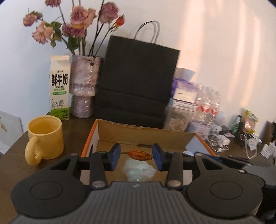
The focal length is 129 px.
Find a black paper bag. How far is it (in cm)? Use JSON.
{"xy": [138, 82], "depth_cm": 44.2}
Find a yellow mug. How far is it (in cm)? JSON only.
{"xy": [45, 136], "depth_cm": 22.7}
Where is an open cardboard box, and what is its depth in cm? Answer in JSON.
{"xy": [146, 136], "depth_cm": 39.3}
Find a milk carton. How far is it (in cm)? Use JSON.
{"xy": [59, 89], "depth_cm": 37.8}
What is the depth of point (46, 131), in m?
0.294
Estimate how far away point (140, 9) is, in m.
0.419
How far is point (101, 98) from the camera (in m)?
0.457
